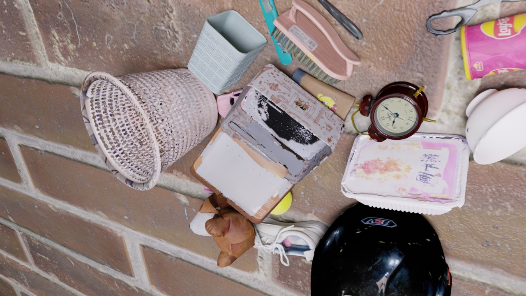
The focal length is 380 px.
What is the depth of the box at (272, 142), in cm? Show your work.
Opposite edges: (315, 78), (230, 205)
Real size ≈ 27.6 cm
Size in pixels = √((315 - 230)² + (205 - 78)²) = 153 px
Distance from the camera = focal length · real size / size in pixels = 380 · 27.6 / 153 = 68.5 cm
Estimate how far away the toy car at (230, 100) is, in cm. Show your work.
Opposite edges: (242, 89), (222, 117)
Real size ≈ 6.8 cm
Size in pixels = √((242 - 222)² + (117 - 89)²) = 34 px
Distance from the camera = focal length · real size / size in pixels = 380 · 6.8 / 34 = 76.0 cm
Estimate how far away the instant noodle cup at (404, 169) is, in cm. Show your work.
Opposite edges: (345, 168), (467, 176)
Real size ≈ 19.3 cm
Size in pixels = √((467 - 345)² + (176 - 168)²) = 122 px
Distance from the camera = focal length · real size / size in pixels = 380 · 19.3 / 122 = 60.1 cm
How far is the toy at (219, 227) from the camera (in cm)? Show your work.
Opposite edges: (209, 190), (254, 245)
Real size ≈ 15.3 cm
Size in pixels = √((254 - 209)² + (245 - 190)²) = 71 px
Distance from the camera = focal length · real size / size in pixels = 380 · 15.3 / 71 = 81.9 cm
